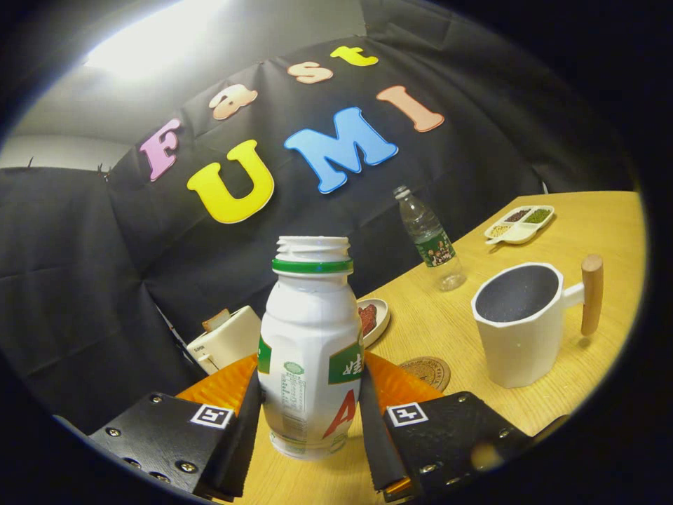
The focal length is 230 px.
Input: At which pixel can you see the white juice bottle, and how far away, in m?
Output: x=310, y=350, 0.088 meters
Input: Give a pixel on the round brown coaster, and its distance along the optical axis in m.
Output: x=427, y=372, 0.162 meters
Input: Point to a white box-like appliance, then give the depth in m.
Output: x=227, y=341, 0.346 meters
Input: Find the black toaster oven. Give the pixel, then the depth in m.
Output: black toaster oven not found
